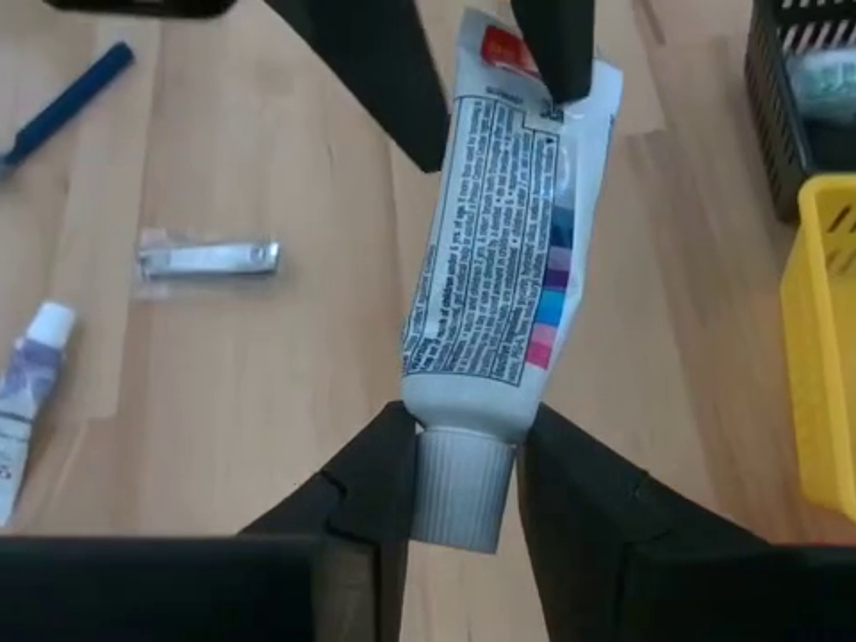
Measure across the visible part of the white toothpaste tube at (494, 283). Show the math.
Real span ≈ 2.7 cm
Edge pixels: (421, 270), (578, 299)
Span in the image = √((578 − 421)² + (299 − 270)²) = 160 px
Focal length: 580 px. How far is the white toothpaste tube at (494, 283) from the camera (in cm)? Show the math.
Depth = focal length × real span / span in the image = 580 × 2.7 / 160 = 9.8 cm
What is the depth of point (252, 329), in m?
0.267
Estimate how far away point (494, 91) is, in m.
0.107
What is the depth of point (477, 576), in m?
0.214
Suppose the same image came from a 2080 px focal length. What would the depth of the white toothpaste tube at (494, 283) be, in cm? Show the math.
Depth = focal length × real span / span in the image = 2080 × 2.7 / 160 = 35.1 cm
